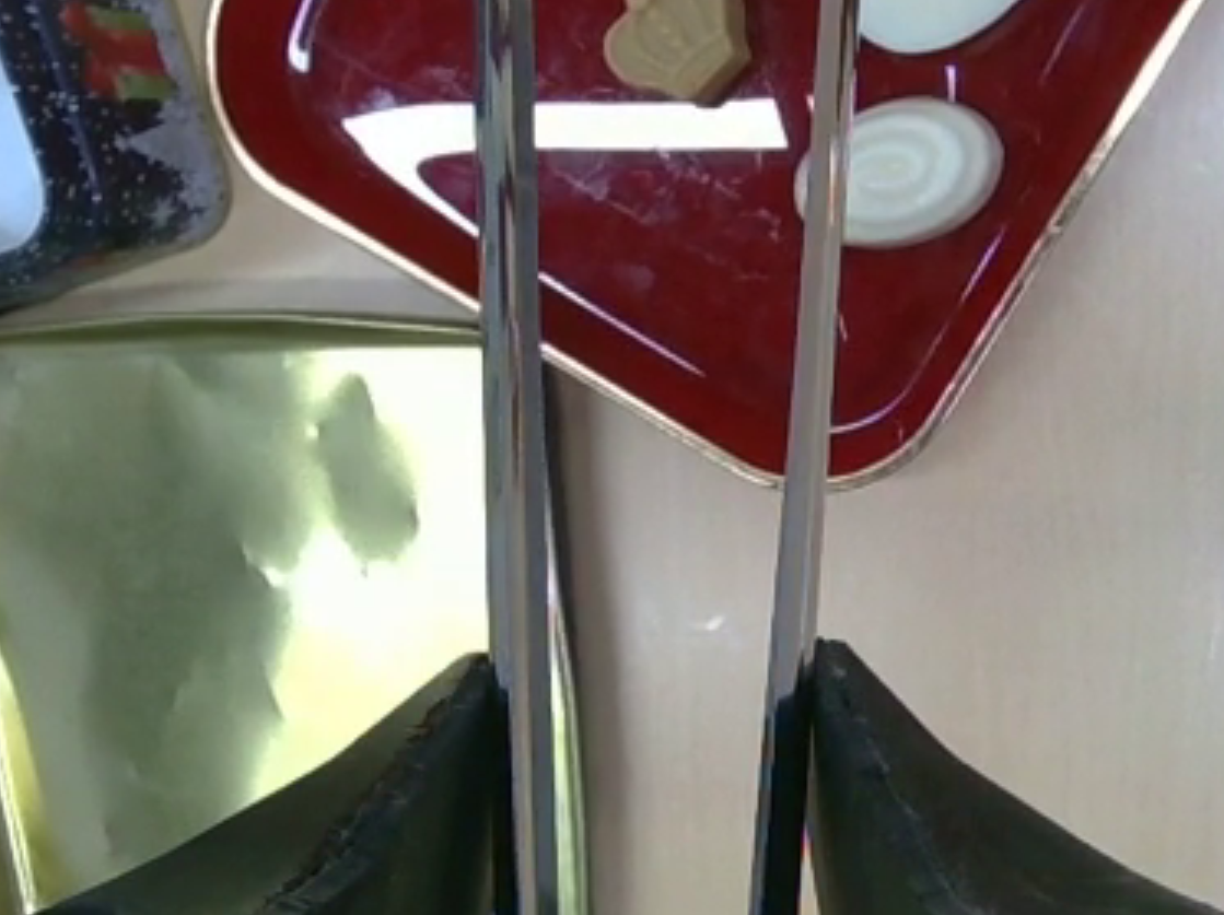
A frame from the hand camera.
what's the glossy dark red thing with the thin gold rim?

a tray or dish

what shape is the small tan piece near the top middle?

like a crown

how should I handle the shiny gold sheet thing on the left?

gently, it creases easily

Planning a pinch grasp on the cream swirl disc @ 900,175: how wide is it?

Approximately 2.7 centimeters.

